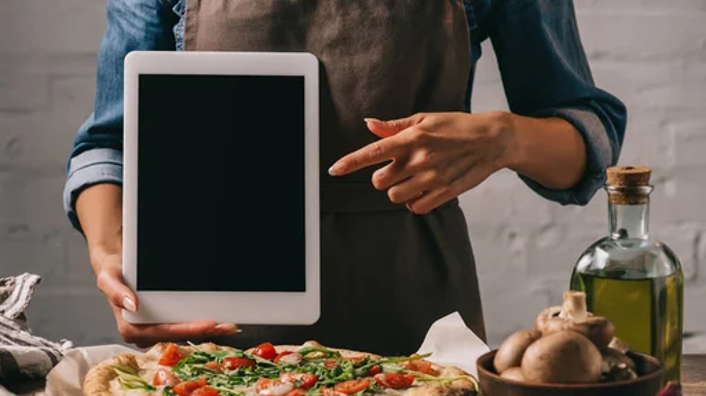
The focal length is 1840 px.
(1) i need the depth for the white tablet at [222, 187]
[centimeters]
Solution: 168.0 centimeters.
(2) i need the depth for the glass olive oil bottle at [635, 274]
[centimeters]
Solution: 148.5 centimeters.
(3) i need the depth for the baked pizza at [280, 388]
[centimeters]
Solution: 152.8 centimeters.
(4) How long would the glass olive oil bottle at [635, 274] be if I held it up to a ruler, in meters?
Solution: 0.175 meters.
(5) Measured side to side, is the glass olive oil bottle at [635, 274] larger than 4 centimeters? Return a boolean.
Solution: True
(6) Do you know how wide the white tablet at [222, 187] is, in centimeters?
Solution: 17.5 centimeters.
